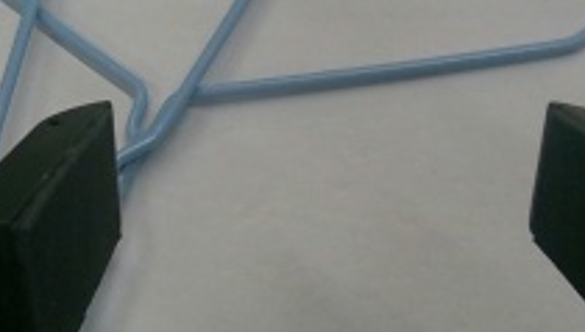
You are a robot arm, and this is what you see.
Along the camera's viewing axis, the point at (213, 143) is 18.5 centimetres out.
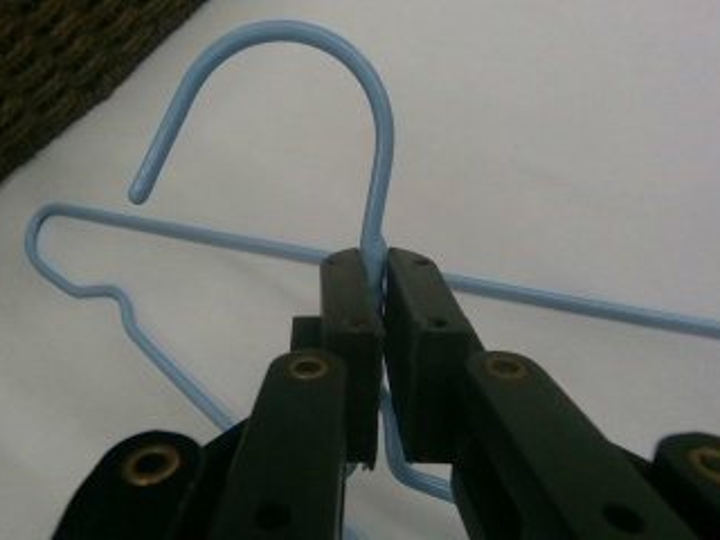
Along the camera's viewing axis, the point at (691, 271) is 18.6 centimetres out.
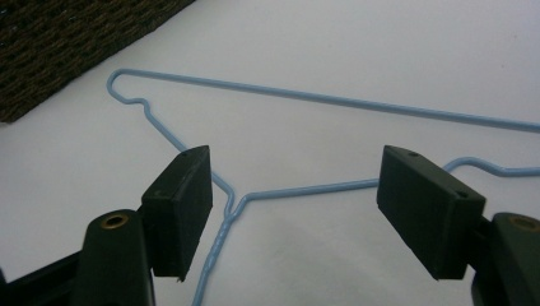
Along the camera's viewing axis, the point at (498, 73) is 21.3 centimetres out.
